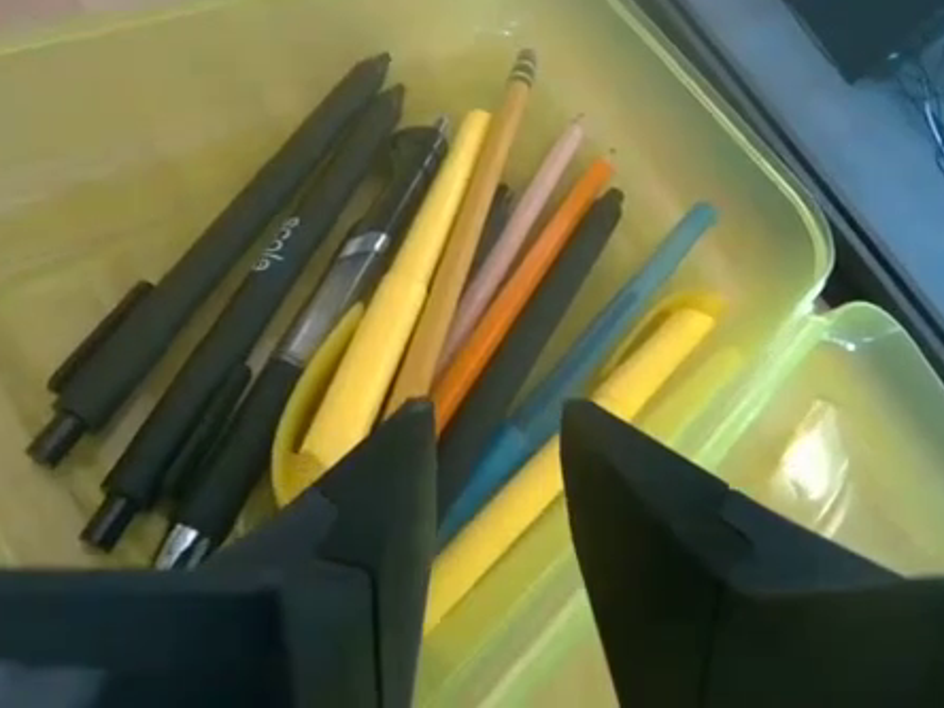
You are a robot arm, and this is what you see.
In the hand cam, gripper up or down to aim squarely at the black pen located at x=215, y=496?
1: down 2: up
1
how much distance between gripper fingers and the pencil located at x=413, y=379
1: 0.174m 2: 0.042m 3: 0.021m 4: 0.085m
2
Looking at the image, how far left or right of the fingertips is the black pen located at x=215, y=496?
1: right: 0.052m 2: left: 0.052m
2
